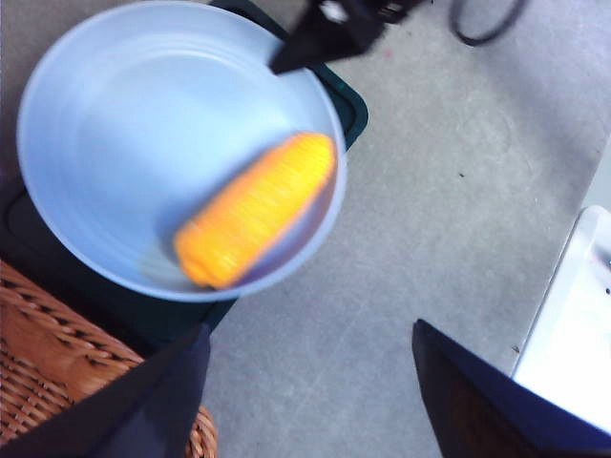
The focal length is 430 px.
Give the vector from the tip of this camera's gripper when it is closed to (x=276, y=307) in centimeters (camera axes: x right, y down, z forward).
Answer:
(-2.8, 2.8, 19.9)

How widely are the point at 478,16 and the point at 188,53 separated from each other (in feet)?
1.029

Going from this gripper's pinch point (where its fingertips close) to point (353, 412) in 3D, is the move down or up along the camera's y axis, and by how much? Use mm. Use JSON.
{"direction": "down", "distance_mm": 106}

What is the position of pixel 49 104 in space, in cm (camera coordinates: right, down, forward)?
(-16.8, -8.0, 27.8)

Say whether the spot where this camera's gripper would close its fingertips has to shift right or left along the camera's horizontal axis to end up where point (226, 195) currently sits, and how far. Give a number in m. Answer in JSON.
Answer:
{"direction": "left", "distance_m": 0.058}

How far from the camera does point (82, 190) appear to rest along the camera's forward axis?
28.4 cm

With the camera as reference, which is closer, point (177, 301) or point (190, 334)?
point (190, 334)

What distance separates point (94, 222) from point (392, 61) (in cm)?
29.4

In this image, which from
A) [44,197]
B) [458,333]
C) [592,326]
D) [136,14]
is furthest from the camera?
[592,326]

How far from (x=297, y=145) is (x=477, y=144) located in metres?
0.204

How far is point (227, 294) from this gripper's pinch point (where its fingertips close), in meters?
0.168

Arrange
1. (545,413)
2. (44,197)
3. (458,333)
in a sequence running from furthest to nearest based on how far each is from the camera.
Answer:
(458,333) > (44,197) > (545,413)

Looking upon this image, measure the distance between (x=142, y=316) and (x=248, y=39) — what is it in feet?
0.685

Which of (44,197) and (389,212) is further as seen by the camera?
(389,212)

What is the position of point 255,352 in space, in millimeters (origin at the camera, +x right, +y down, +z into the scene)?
(-41, 88, 311)

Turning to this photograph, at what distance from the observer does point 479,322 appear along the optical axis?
0.374 meters

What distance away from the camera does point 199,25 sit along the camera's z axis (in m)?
0.308

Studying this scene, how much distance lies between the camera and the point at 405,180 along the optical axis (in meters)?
0.384

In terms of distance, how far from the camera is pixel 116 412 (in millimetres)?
78

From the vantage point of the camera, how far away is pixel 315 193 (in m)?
0.315

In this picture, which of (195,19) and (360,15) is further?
(195,19)

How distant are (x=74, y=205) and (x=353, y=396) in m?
0.235

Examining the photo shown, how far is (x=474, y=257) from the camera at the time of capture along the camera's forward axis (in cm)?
38.8

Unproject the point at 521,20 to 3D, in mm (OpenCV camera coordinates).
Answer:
(228, -229, 477)

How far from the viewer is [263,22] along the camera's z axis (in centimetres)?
36.2

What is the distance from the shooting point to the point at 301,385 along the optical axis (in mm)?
315

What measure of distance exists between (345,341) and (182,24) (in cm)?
25.9
